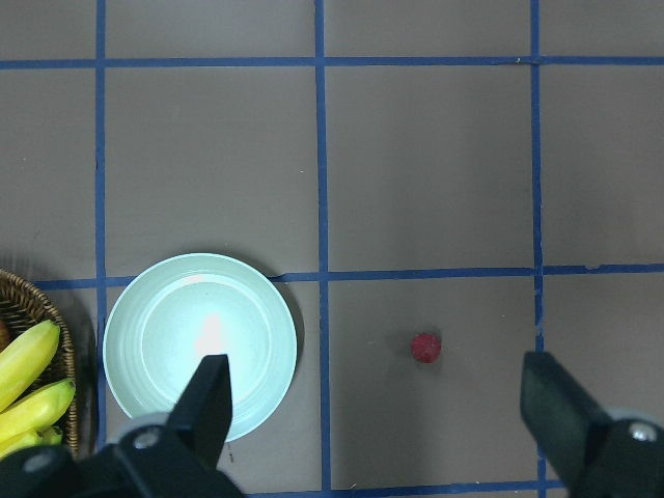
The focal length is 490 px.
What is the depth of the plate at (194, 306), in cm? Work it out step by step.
Actual span ≈ 19.4 cm
Opposite edges: (107, 319), (294, 364)
Apparent span = sqrt((294 - 107)^2 + (364 - 319)^2) = 192 px
Distance from the camera = focal length * actual span / apparent span = 490 * 19.4 / 192 = 49.5 cm
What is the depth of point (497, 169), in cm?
53.2
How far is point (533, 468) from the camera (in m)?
0.53
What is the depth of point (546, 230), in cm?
53.4
